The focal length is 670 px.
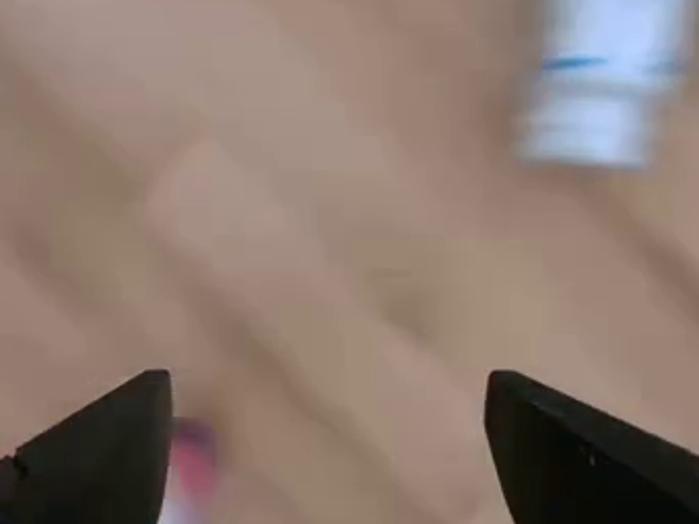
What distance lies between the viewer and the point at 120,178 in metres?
0.27

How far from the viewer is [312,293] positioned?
10.70 inches

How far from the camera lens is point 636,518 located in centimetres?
7.4

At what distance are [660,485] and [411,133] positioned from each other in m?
0.21

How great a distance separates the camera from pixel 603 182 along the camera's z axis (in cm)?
26.9

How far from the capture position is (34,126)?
0.27m

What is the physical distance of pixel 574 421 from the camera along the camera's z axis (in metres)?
0.09

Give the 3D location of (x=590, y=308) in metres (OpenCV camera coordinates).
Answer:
(0.092, 0.018, 0.271)

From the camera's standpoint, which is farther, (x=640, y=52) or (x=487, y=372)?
(x=487, y=372)

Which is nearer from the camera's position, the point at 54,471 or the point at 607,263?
the point at 54,471

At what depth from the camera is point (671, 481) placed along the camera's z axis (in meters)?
0.07

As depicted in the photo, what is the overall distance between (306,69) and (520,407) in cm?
20.0

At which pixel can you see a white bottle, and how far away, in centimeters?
(609, 25), 21.6 centimeters

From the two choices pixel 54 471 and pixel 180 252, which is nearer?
pixel 54 471

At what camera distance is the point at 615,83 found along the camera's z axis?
0.715ft

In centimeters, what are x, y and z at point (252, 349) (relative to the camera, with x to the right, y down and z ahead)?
(-4.0, 3.6, 27.3)

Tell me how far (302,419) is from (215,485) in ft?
0.15
